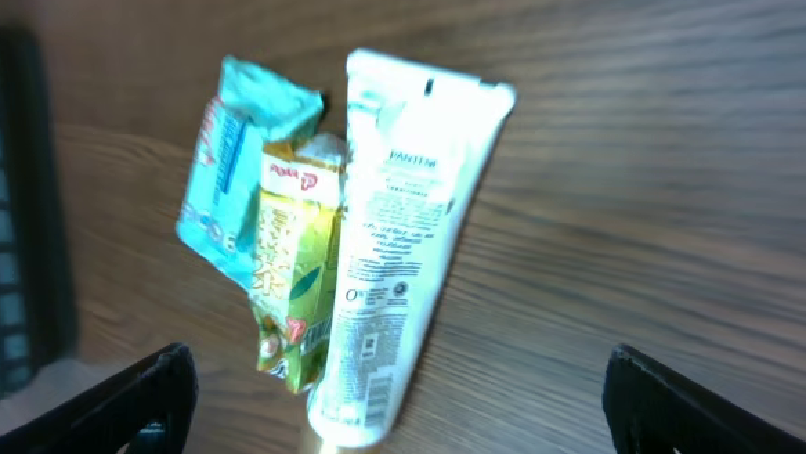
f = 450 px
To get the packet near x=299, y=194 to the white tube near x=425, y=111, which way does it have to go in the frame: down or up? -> Up.
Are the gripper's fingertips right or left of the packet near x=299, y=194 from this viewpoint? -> Right.
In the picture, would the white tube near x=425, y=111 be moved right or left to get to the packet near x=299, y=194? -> Left.
